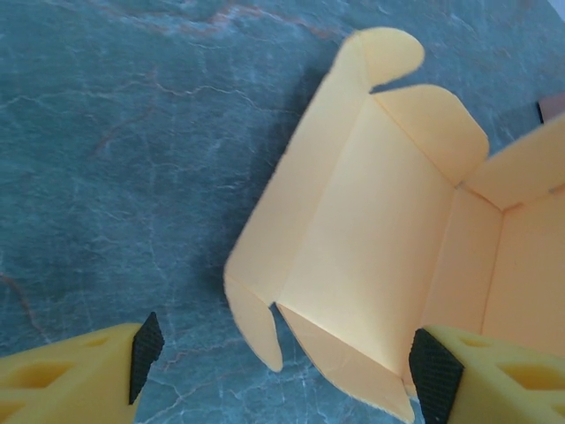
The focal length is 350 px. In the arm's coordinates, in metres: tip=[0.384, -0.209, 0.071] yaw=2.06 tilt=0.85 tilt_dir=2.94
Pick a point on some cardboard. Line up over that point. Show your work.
Cardboard: at (383, 231)
Spot straight below the gripper: (200, 318)
Offset right in the image: about 0.108 m
Offset up in the image: about 0.040 m
Image right, in the arm's axes = (cos(yaw), sin(yaw)) = (cos(2.06), sin(2.06)) = (-0.470, 0.883)
Image up, in the arm's axes = (-sin(yaw), cos(yaw)) = (-0.883, -0.470)
Move = offset right * image right + offset up * image up = 0.108 * (-0.470, 0.883) + 0.040 * (-0.883, -0.470) = (-0.086, 0.077) m
Target = tip + move = (0.384, -0.209) + (-0.086, 0.077) = (0.298, -0.132) m
Length of the move = sqrt((-0.086)^2 + 0.077^2) = 0.115 m
Lined up before moving (within 0.02 m)? 0.115 >= 0.02, so no
